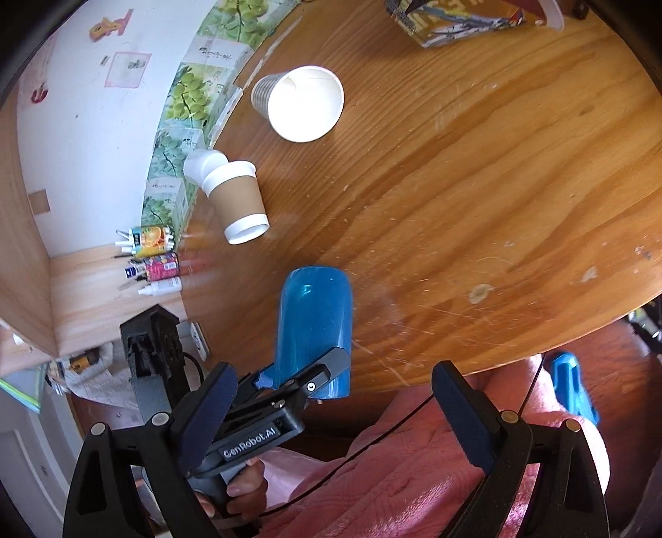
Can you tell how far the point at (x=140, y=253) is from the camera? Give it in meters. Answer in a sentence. Measured from the camera, the point at (x=140, y=253) is 0.543 meters away.
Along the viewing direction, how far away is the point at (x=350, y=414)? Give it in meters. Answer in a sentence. The camera is separated from the point at (x=350, y=414) by 1.359 meters.
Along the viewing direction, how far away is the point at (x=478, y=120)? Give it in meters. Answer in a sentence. From the lens, the point at (x=478, y=120) is about 0.126 meters away.
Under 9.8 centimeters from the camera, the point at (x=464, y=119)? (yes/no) No
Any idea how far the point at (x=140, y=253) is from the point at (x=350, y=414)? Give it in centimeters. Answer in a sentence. The distance of the point at (x=140, y=253) from the point at (x=350, y=414) is about 130.9 centimeters.
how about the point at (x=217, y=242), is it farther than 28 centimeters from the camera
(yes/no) Yes
